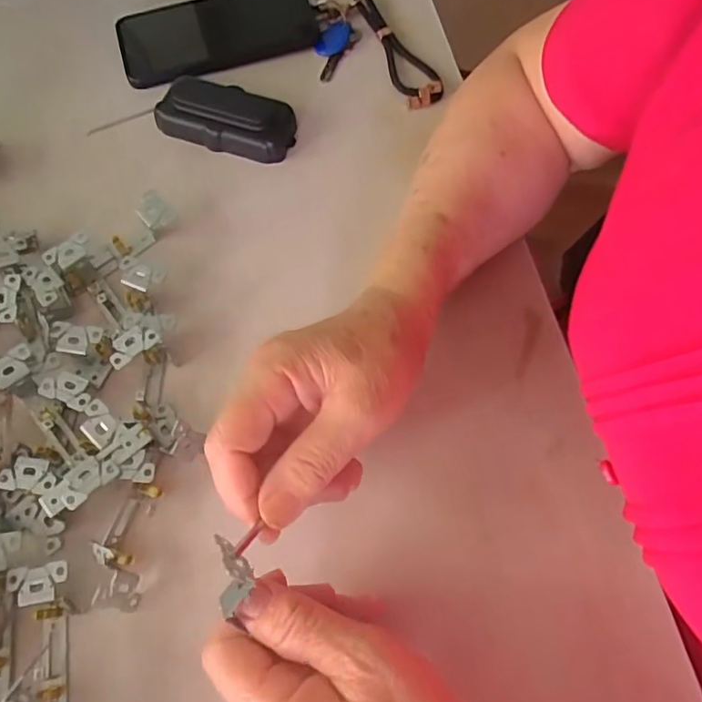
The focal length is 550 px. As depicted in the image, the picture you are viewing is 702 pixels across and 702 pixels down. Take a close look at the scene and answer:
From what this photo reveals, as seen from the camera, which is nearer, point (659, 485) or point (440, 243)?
point (659, 485)

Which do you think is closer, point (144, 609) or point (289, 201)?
point (144, 609)

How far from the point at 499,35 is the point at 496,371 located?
58.78 inches

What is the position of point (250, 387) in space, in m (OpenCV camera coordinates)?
(-0.046, 0.016, 0.246)

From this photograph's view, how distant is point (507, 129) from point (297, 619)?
0.30 meters

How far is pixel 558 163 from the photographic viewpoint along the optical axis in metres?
0.37

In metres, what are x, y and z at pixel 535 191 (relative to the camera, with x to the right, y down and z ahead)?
(0.118, -0.104, 0.367)

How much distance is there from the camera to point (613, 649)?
0.993 ft

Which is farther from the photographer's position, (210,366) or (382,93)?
(382,93)

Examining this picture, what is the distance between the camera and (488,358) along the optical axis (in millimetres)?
369

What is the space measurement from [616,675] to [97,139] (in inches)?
19.70

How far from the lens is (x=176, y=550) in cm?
31.4

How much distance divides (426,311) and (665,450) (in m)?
0.12

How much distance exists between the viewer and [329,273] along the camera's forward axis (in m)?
0.41

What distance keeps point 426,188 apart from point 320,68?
0.20m

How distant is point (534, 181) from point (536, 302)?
0.08 meters

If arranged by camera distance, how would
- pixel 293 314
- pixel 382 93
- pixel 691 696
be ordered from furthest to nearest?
pixel 382 93
pixel 293 314
pixel 691 696

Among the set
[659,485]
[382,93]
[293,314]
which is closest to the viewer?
[659,485]

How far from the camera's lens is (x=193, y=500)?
32.5 cm

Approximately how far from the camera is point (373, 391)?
0.25m

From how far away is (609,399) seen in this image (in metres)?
0.26

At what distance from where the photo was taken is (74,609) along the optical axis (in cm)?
29.6

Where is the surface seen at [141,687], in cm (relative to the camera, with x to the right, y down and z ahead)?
(-11.3, 18.1, 29.2)
